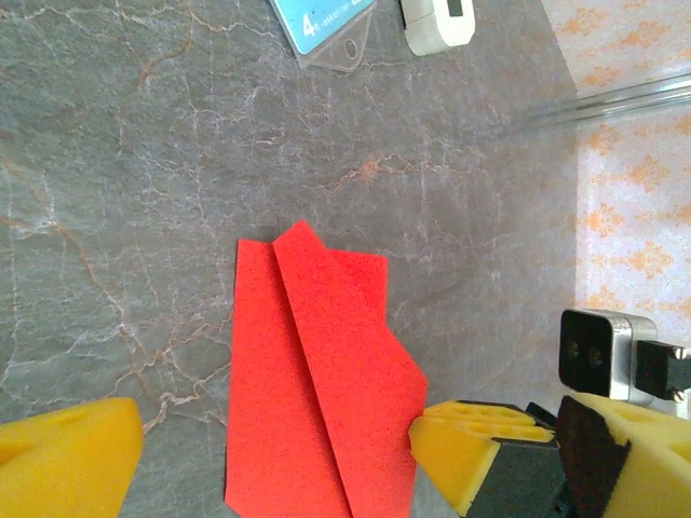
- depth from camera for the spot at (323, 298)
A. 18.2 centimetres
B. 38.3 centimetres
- A
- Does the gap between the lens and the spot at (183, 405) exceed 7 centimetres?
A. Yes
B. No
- A
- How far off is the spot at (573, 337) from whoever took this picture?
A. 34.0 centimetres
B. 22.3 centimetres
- B
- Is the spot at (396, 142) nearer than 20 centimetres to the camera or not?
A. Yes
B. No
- B
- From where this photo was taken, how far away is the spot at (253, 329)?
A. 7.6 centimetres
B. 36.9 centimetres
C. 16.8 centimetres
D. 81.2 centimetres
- C
